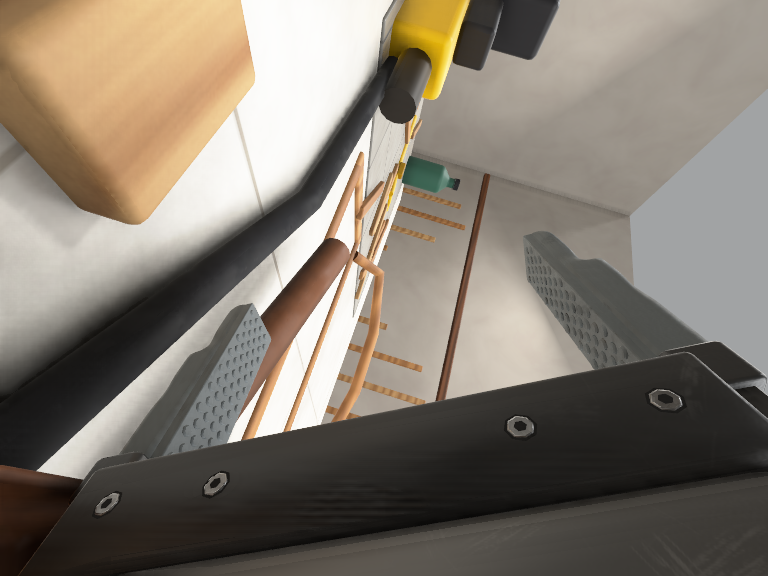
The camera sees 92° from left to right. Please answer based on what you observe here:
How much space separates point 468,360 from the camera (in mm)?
2584

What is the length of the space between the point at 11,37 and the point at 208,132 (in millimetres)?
68

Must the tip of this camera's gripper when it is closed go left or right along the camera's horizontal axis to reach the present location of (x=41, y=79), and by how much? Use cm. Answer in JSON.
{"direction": "left", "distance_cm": 7.6}

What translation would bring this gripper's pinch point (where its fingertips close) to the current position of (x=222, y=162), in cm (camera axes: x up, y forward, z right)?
(6.7, 4.2, -8.7)

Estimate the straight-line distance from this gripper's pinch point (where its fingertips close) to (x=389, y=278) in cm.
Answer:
267.2

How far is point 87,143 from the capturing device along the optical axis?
0.312ft

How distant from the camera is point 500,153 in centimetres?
326.7

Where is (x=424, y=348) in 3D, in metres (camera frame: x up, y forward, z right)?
(-0.422, 2.588, 0.283)

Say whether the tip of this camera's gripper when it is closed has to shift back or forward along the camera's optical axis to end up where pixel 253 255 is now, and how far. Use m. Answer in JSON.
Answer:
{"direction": "forward", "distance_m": 0.062}

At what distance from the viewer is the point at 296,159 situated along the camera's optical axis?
0.296 meters

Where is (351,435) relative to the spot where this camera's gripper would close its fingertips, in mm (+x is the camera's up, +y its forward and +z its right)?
(-24, -89, -7)

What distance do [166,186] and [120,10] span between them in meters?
0.050

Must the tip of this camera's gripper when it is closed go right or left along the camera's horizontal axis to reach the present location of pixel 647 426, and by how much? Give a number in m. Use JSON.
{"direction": "right", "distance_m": 0.035}

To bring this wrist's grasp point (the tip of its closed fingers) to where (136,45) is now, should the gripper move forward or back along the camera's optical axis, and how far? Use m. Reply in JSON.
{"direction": "back", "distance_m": 0.053}

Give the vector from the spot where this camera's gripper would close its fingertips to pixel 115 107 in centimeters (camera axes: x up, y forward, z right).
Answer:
(5.0, -5.3, -7.3)

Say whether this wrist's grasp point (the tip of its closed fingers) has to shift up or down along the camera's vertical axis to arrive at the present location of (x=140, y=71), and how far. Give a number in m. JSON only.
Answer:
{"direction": "up", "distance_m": 0.062}

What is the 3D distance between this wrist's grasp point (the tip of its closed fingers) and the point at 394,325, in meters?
2.507

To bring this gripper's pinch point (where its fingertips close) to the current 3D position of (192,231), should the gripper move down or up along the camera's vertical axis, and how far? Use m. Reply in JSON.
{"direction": "up", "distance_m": 0.030}

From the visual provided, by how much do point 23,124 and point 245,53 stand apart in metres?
0.086

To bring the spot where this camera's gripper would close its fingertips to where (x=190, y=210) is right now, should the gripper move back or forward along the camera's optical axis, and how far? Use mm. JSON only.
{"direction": "forward", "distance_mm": 28}
